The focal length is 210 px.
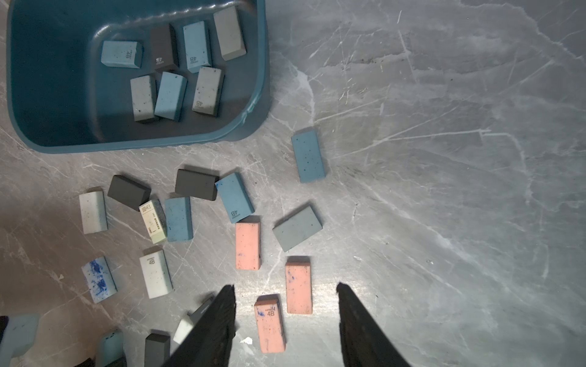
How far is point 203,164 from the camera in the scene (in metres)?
0.23

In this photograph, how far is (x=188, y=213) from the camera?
224 millimetres

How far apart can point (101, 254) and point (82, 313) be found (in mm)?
74

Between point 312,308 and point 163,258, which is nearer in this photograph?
point 312,308

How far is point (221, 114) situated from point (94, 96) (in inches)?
6.47

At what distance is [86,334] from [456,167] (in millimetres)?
446

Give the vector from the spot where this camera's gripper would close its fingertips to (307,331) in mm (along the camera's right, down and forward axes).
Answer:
(21, 93, 113)

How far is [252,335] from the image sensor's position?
21.8 centimetres

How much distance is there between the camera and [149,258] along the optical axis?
0.744 feet

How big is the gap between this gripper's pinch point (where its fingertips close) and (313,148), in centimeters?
13.4

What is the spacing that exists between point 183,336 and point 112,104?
26.0cm

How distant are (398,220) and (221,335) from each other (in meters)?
0.18

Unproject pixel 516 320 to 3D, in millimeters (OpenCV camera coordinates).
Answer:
(202, 115, 180)

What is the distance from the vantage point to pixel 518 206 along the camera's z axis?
0.593 feet

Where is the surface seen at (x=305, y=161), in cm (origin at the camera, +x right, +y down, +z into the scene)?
(1.9, -1.7, 20.1)

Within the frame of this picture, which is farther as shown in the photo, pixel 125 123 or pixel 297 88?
pixel 125 123

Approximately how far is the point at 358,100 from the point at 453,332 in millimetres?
219

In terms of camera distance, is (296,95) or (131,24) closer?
(296,95)

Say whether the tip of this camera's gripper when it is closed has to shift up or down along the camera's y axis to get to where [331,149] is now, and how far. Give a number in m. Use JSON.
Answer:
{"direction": "up", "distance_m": 0.079}

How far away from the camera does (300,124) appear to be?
0.21 metres

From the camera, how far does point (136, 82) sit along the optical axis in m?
0.23

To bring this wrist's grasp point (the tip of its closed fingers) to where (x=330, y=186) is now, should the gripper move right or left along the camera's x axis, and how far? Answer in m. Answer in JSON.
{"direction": "right", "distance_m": 0.043}

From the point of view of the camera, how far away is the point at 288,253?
213 millimetres

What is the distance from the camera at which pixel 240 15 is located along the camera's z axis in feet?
0.71

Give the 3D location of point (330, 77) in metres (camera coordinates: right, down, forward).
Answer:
(0.045, -0.096, 0.208)
